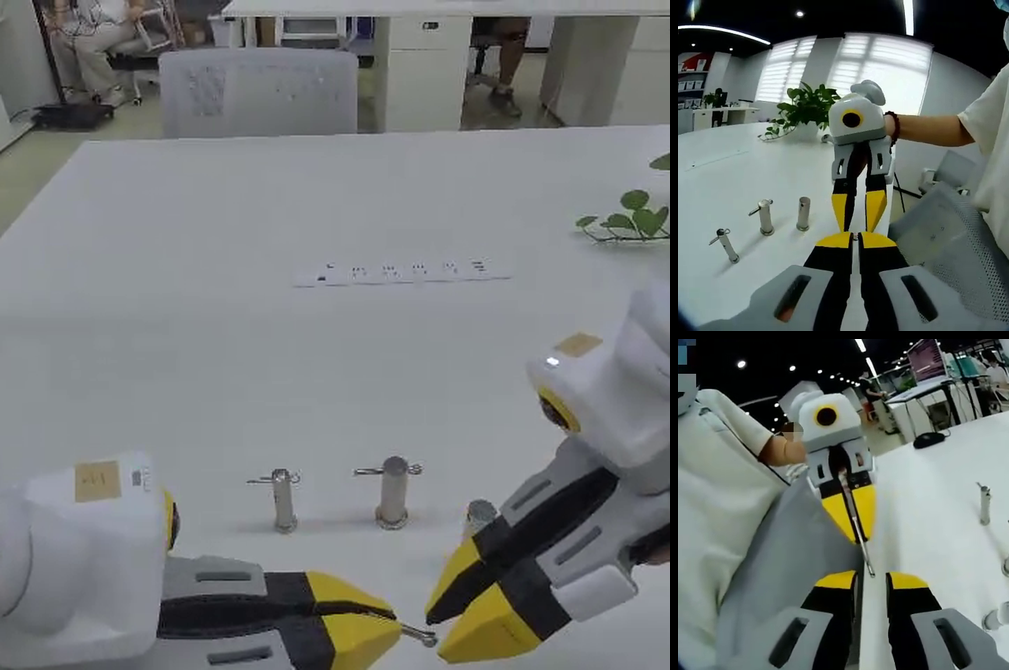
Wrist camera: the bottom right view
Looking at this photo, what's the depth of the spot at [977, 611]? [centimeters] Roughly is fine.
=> 10
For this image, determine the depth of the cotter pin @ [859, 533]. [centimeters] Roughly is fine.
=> 13
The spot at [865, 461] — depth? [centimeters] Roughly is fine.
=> 16
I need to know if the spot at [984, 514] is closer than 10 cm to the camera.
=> no
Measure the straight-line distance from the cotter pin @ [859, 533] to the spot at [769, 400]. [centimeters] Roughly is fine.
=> 518
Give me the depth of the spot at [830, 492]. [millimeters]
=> 152
